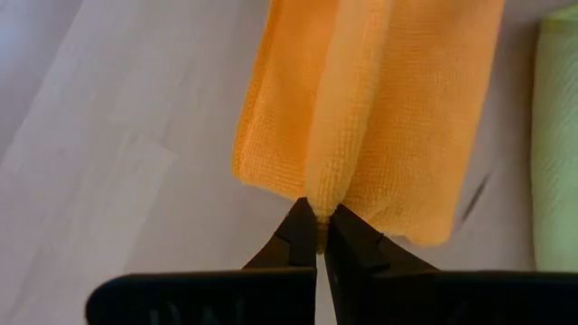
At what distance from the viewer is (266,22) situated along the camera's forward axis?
148mm

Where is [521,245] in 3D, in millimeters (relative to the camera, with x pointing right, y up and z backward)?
(107, -37, -135)

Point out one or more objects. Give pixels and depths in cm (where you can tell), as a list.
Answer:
- lime green towel (555,143): 12.8 cm
- small orange towel (370,107)

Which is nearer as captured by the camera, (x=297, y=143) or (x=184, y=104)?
(x=297, y=143)

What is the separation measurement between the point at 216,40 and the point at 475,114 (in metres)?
0.13

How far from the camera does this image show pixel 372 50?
10.5 centimetres

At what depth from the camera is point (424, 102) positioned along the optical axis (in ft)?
0.41

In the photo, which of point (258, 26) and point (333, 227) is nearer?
point (333, 227)

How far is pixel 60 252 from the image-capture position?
157 millimetres

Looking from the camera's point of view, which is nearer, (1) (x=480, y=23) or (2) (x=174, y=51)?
(1) (x=480, y=23)

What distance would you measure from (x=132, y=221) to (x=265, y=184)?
0.08m

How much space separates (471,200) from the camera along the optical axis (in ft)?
0.46

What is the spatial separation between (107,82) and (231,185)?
0.09m

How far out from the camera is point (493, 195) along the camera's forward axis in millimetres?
138

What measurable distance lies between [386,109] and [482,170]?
0.193 ft

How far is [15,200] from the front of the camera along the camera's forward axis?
163 mm

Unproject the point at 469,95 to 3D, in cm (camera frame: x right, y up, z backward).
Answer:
(7.8, 3.1, -12.7)

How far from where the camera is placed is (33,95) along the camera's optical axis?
16.7 cm
